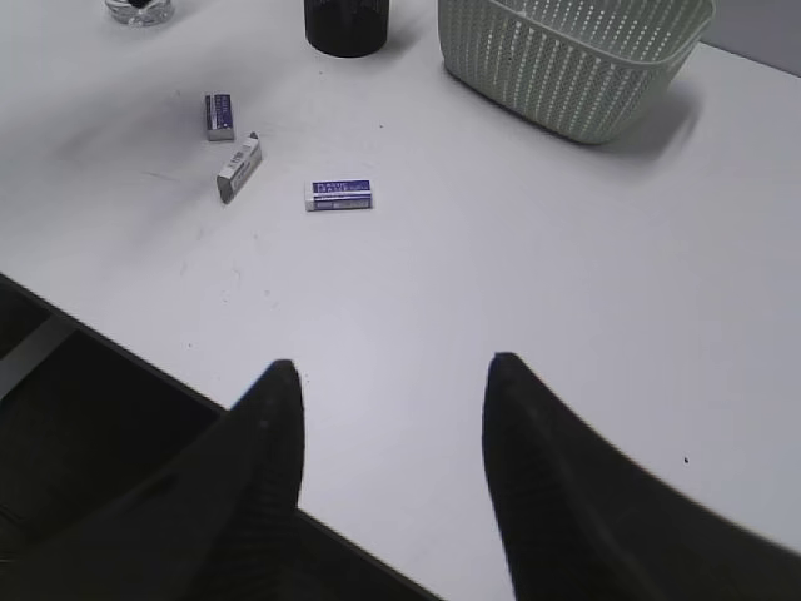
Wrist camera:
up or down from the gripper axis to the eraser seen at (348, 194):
Down
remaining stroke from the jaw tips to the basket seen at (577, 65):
14.4 in
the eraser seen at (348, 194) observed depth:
17.3 in
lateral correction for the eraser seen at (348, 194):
1.2 in left
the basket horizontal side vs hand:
Right
